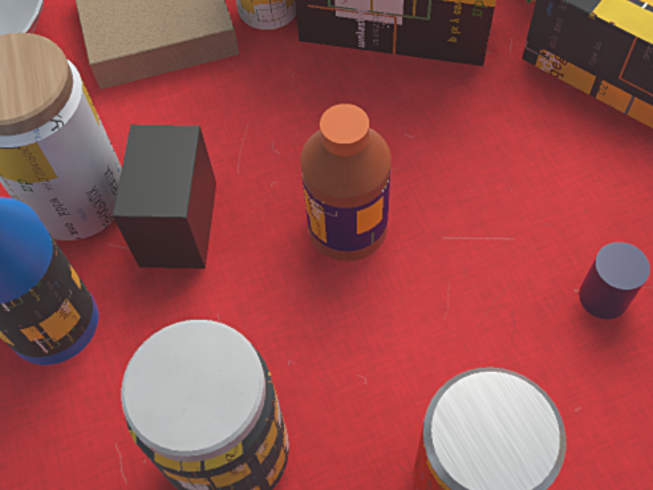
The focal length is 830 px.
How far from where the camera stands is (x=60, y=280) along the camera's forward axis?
51.6 cm

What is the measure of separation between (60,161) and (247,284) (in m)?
0.15

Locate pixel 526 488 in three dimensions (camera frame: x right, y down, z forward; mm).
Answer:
(100, 122, 413)

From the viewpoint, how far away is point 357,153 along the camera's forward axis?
51.4 centimetres

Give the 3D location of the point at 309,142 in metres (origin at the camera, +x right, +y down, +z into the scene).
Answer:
(-0.011, -0.066, 0.538)

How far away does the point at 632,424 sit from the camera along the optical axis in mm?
537

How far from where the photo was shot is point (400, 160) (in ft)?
2.11

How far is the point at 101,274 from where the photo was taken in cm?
60.5

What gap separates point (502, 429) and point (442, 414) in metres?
0.03

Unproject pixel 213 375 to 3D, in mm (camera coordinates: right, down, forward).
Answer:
(-58, 66, 424)

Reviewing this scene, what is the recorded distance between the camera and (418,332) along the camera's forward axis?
0.57 meters

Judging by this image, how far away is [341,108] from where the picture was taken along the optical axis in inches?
20.16

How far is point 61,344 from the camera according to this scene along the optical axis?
554mm

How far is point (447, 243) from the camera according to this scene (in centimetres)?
60.6

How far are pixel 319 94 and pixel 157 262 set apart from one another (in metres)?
0.19
